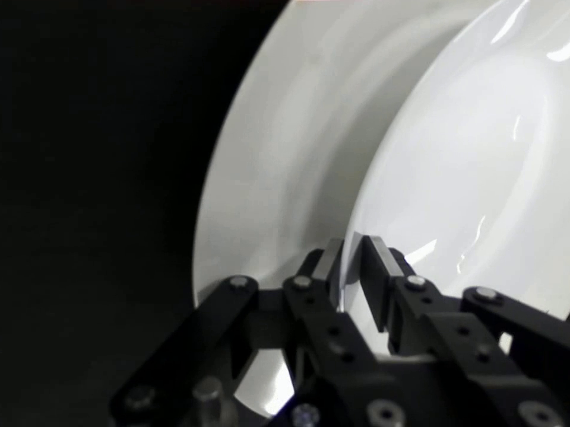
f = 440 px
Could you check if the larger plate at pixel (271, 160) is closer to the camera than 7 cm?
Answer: no
